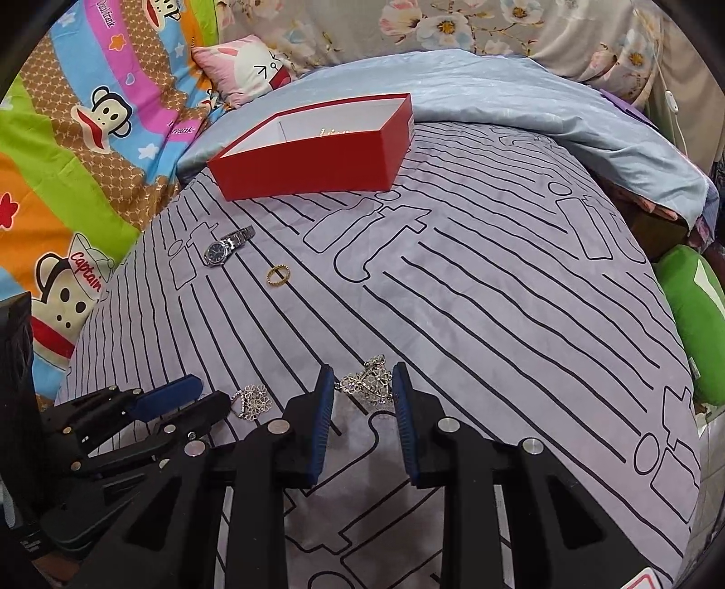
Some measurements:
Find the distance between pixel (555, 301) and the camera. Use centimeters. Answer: 15.5 centimeters
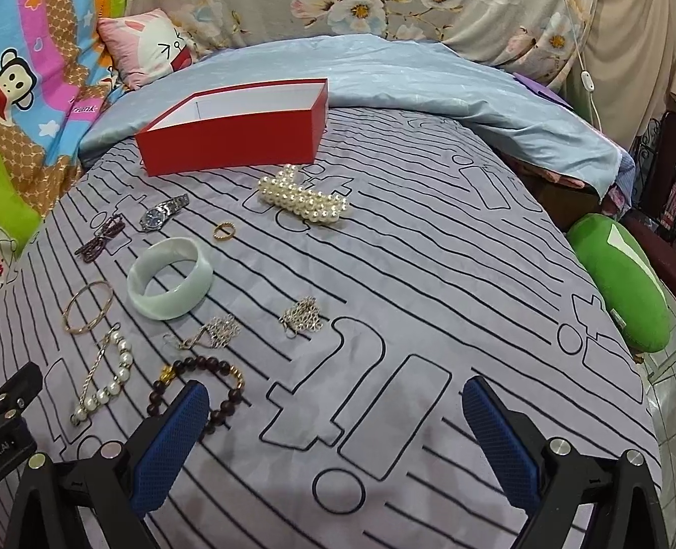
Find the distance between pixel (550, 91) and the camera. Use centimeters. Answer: 81.8 centimeters
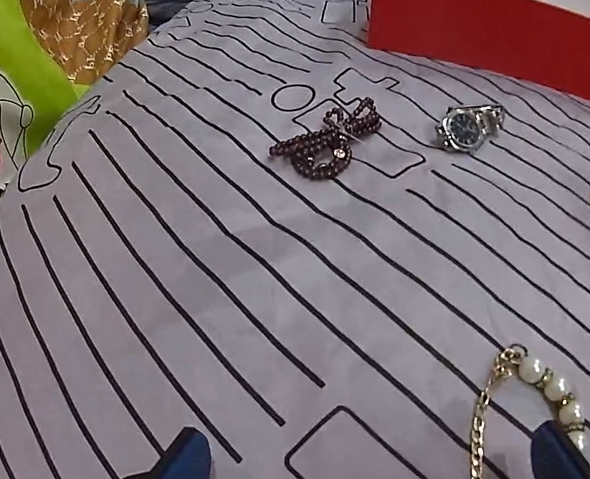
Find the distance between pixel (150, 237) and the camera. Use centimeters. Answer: 19.2 centimeters
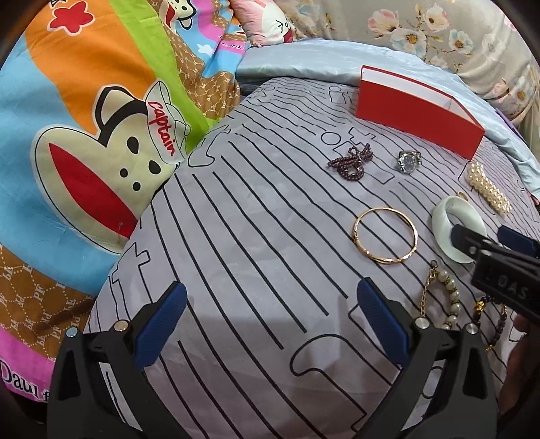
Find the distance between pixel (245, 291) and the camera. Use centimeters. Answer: 13.6 centimeters
